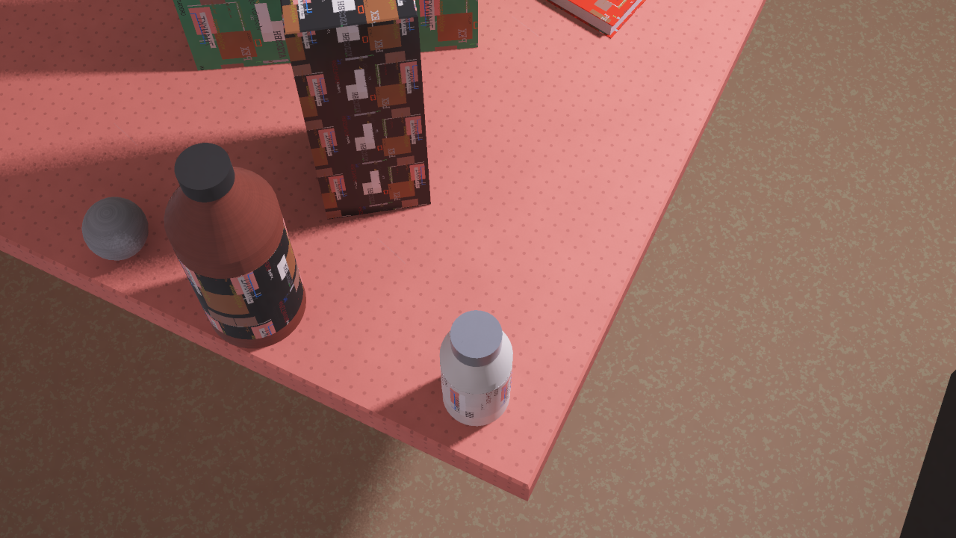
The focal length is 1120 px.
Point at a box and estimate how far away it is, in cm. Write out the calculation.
Position in the image: (361, 101)
Endpoints: (302, 110), (423, 95)
Apparent size = √((423 - 302)² + (110 - 95)²) = 122 px
Real size ≈ 7.3 cm
Distance = focal length · real size / apparent size = 1120 · 7.3 / 122 = 67.0 cm
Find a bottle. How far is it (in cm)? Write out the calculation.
Position in the image: (476, 369)
Endpoints: (441, 368), (511, 368)
Apparent size = 511 - 441 = 70 px
Real size ≈ 4.2 cm
Distance = focal length · real size / apparent size = 1120 · 4.2 / 70 = 67.2 cm
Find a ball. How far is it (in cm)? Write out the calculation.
Position in the image: (115, 228)
Endpoints: (82, 228), (148, 228)
Apparent size = 148 - 82 = 66 px
Real size ≈ 4.2 cm
Distance = focal length · real size / apparent size = 1120 · 4.2 / 66 = 71.3 cm
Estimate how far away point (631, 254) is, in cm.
77.2
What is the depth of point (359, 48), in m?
0.628
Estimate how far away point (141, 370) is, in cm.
139.7
